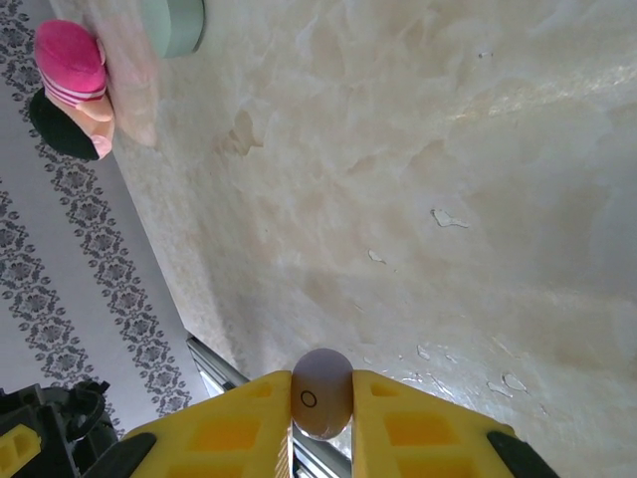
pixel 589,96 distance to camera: 0.101 m
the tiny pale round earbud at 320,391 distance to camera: 0.085 m
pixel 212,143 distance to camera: 0.311 m
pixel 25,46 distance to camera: 0.644 m
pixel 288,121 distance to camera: 0.215 m
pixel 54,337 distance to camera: 0.681 m
